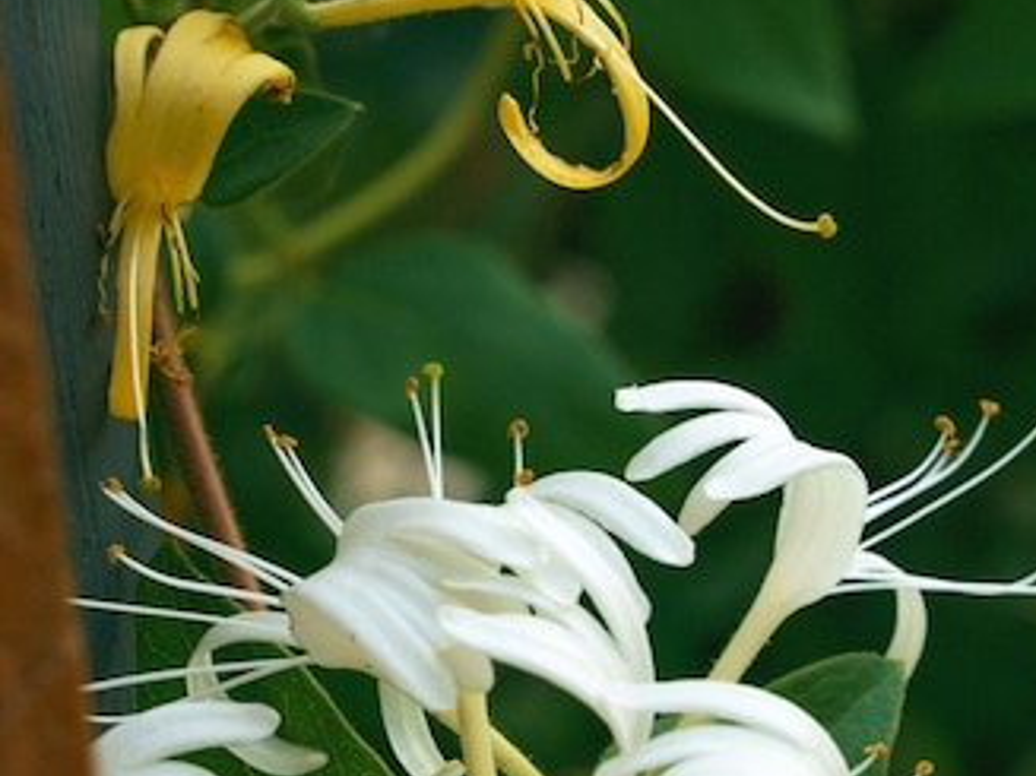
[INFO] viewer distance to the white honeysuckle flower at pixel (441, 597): 32cm.
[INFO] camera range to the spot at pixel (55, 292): 35cm.
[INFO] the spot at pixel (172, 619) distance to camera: 35cm.
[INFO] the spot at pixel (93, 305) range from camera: 36cm.
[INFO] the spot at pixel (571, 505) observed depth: 34cm.
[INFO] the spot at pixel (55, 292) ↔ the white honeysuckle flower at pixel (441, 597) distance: 5cm.
